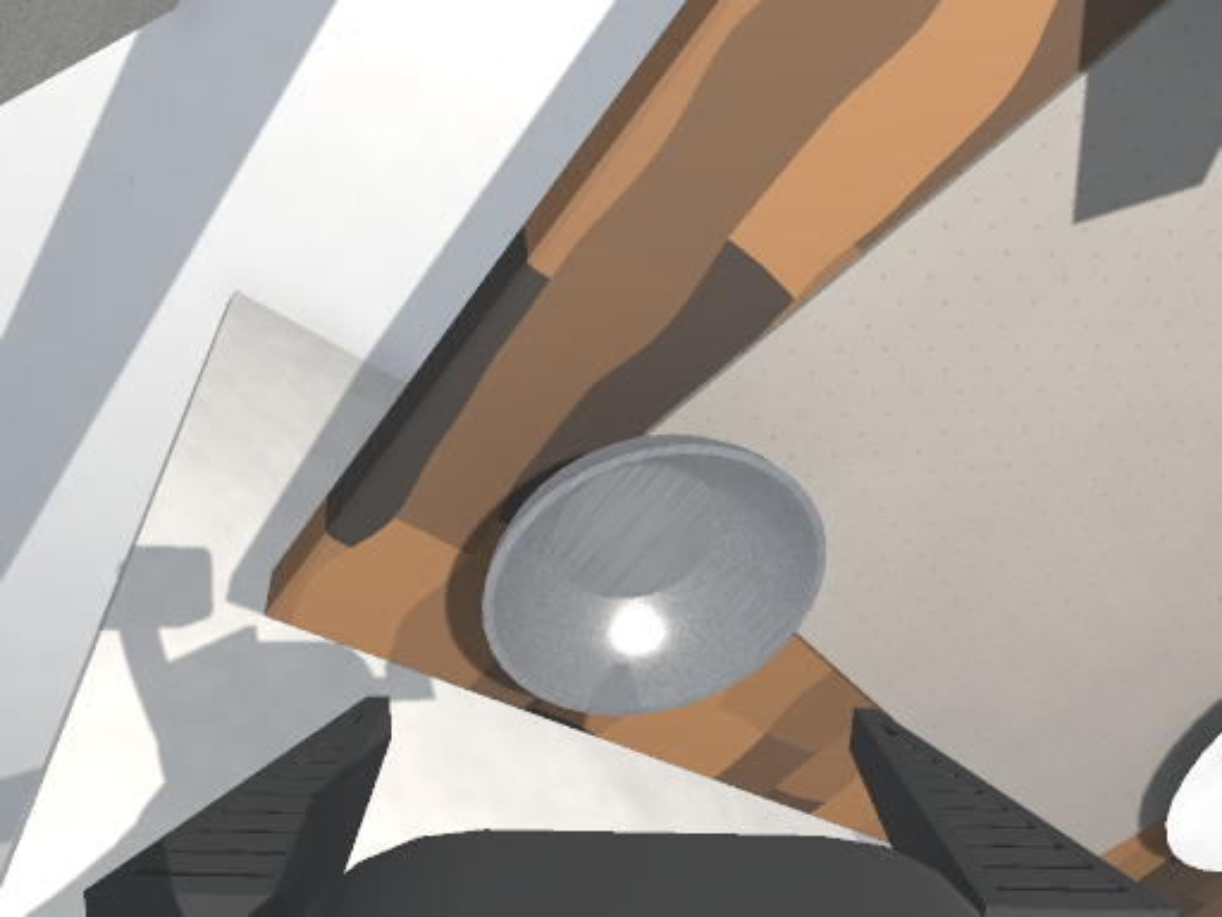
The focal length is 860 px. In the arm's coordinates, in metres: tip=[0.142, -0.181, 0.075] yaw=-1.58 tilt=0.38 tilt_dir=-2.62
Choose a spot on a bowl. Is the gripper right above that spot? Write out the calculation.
Bowl: pixel (652, 574)
Where the gripper would land: (557, 484)
Gap right in the image ~ 0.038 m
Gap up in the image ~ -0.056 m
Image right, in the arm's axes = (cos(yaw), sin(yaw)) = (cos(-1.58), sin(-1.58)) = (-0.009, -1.000)
Image up, in the arm's axes = (-sin(yaw), cos(yaw)) = (1.000, -0.009)
Move = gap right * image right + gap up * image up = 0.038 * (-0.009, -1.000) + (-0.056) * (1.000, -0.009) = (-0.056, -0.037) m
New position = tip + move = (0.142, -0.181) + (-0.056, -0.037) = (0.086, -0.218) m
Distance to move = sqrt((-0.056)**2 + (-0.037)**2) = 0.067 m
Lined up (within 0.02 m)? 0.067 >= 0.02, so no
